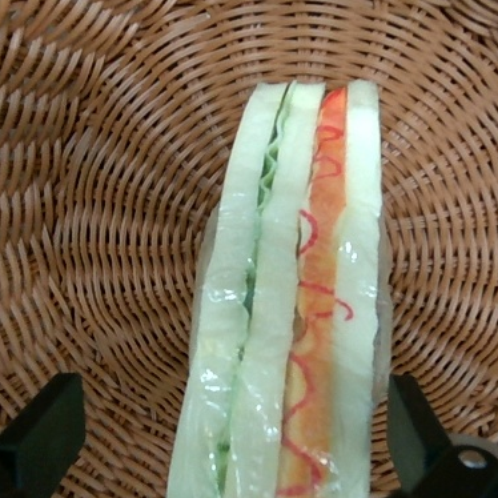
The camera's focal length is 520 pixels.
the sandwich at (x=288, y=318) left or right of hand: right
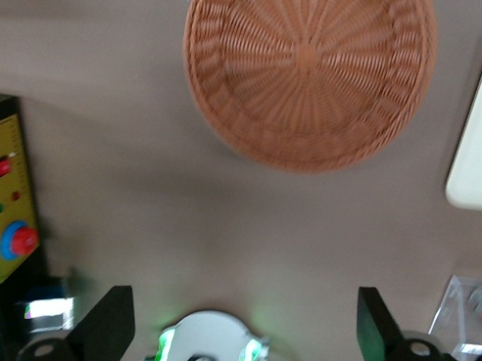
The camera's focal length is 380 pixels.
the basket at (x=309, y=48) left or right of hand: right
